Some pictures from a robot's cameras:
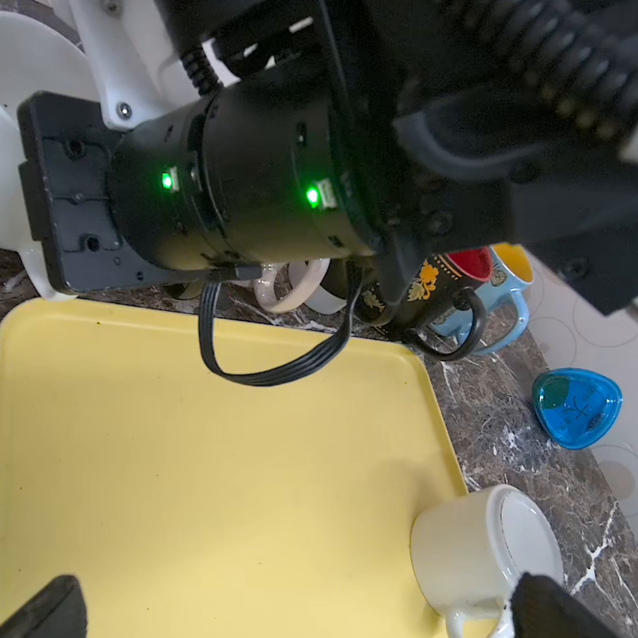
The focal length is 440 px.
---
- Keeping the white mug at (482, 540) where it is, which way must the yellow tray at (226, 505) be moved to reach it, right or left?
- Right
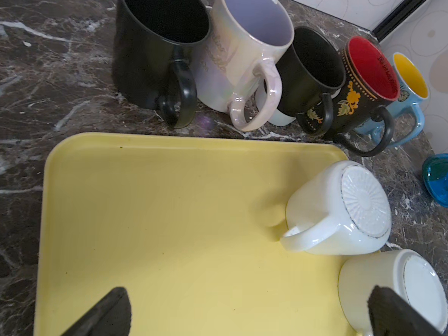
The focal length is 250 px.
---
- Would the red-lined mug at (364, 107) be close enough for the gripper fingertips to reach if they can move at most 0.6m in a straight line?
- Yes
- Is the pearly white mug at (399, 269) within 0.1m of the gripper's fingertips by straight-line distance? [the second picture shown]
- No
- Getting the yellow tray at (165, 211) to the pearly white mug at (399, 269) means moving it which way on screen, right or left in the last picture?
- Right
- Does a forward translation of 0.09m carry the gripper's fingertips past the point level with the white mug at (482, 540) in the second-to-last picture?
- No
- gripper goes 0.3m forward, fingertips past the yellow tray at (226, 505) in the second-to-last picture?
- Yes
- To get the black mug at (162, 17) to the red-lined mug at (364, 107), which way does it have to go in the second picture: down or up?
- Down
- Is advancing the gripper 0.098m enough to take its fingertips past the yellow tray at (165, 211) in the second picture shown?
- No
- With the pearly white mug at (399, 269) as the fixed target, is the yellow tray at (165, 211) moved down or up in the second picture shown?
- Down
